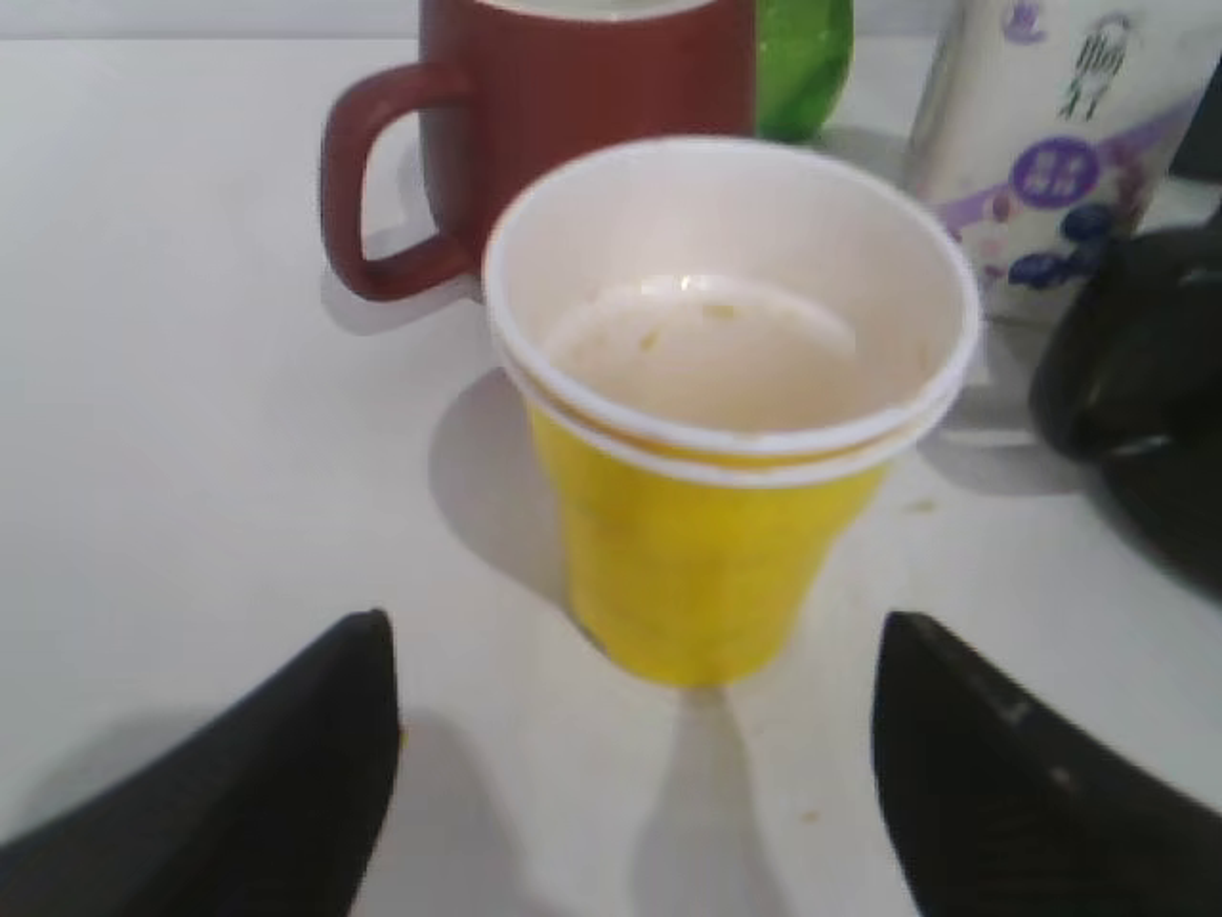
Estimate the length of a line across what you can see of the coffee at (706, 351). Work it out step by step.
Physical size: about 5.3 cm
Edges: (551, 332), (862, 371)
Size in pixels = sqrt((862 - 551)^2 + (371 - 332)^2) = 313 px
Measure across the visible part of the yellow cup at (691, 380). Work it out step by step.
Physical size: about 6.7 cm
Edges: (491, 241), (865, 502)
Size in pixels = sqrt((865 - 491)^2 + (502 - 241)^2) = 456 px
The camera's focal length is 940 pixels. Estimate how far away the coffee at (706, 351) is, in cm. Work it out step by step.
Depth = focal length * physical size / size in pixels = 940 * 5.3 / 313 = 15.9 cm
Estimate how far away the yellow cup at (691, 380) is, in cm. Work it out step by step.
Depth = focal length * physical size / size in pixels = 940 * 6.7 / 456 = 13.8 cm
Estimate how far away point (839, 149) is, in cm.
32.0
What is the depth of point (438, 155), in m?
0.23
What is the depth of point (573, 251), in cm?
16.1
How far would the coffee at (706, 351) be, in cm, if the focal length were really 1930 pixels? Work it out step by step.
Depth = focal length * physical size / size in pixels = 1930 * 5.3 / 313 = 32.7 cm
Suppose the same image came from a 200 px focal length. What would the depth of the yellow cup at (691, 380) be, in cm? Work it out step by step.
Depth = focal length * physical size / size in pixels = 200 * 6.7 / 456 = 2.9 cm
